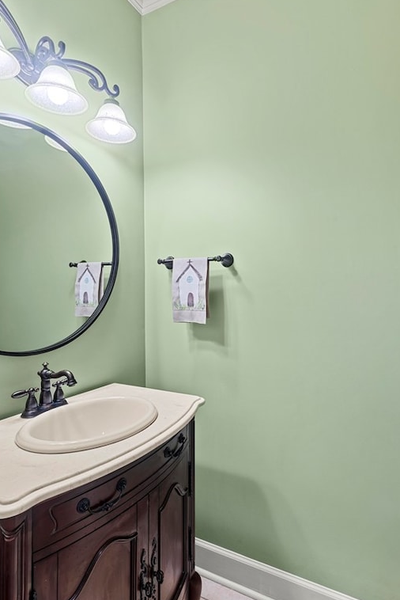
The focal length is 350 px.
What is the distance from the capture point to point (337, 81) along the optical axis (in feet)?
4.35

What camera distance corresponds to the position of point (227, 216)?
5.15ft

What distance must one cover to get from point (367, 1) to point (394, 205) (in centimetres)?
80

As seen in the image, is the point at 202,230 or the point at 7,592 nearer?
the point at 7,592

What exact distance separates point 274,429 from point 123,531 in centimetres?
77

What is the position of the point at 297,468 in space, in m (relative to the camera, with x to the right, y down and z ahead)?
(0.41, 0.70, 1.47)

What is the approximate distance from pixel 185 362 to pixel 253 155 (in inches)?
40.1

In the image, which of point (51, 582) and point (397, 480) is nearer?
point (51, 582)

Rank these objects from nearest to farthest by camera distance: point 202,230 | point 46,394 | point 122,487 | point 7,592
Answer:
point 7,592 → point 122,487 → point 46,394 → point 202,230

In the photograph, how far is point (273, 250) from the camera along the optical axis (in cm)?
147

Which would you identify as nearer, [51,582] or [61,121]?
[51,582]

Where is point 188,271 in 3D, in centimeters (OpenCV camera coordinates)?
(-5, -13, 158)

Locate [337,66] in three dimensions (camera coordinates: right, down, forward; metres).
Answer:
(0.55, -0.93, 1.33)

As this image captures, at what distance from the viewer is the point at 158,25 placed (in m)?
1.73

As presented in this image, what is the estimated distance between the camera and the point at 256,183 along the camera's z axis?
1501 mm

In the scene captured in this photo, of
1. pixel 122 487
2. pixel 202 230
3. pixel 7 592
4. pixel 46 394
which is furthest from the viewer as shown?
pixel 202 230

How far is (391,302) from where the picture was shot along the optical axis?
127 cm

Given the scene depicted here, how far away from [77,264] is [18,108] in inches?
23.3

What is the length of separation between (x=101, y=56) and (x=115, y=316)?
119 centimetres

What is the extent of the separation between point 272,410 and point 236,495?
0.44 meters

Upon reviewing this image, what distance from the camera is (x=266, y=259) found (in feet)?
4.89

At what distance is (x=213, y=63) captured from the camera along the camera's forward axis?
158cm

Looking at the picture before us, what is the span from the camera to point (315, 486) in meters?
1.43
